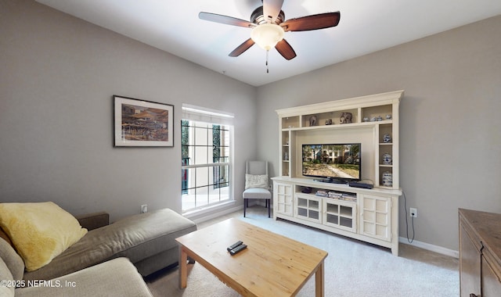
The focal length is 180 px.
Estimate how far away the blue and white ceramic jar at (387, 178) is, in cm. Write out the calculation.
Opposite edges: (387, 171), (387, 186)
Actual span across the line of sight ≈ 21.1 cm
Span in pixels = 186 − 171 = 15 px
Depth = focal length × actual span / span in pixels = 180 × 21.1 / 15 = 253.2 cm
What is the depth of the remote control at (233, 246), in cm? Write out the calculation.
Opposite edges: (227, 250), (242, 241)
Actual span across the line of sight ≈ 14.9 cm
Span in pixels = √((242 − 227)² + (250 − 241)²) = 17 px
Depth = focal length × actual span / span in pixels = 180 × 14.9 / 17 = 157.8 cm
